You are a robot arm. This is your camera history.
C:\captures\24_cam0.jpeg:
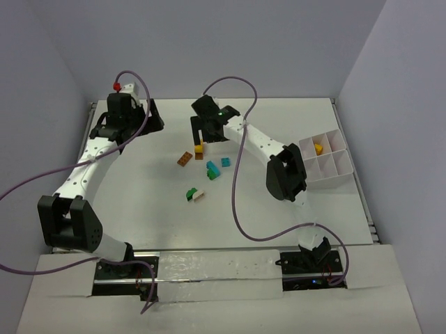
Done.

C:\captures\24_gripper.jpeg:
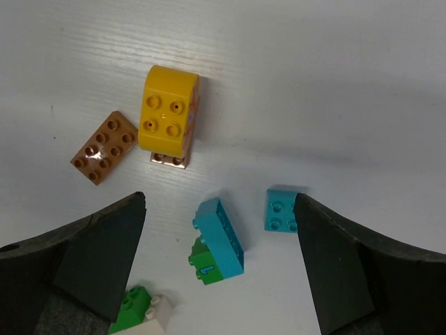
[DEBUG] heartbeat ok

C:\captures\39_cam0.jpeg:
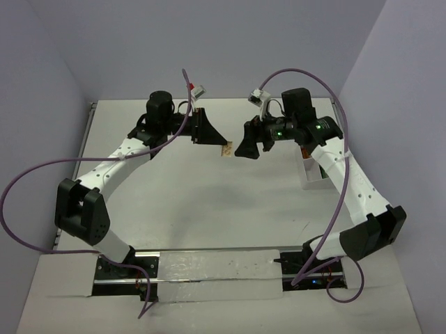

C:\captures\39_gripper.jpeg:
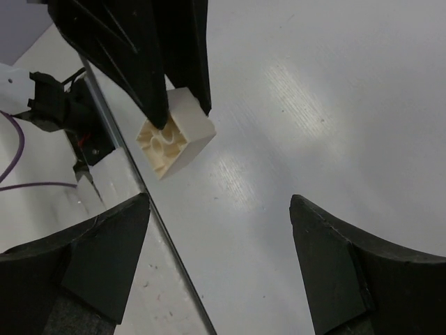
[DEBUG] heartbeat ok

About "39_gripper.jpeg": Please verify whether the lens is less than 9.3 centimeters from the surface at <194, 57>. no
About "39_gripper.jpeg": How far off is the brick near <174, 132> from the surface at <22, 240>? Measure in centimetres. The distance is about 69.3 centimeters.
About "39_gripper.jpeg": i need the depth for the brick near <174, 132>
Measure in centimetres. 14.6 centimeters or so.
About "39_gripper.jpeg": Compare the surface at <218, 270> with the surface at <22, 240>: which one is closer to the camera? The surface at <218, 270> sits closer.
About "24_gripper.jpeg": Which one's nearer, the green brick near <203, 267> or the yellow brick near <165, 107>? Looks like the yellow brick.
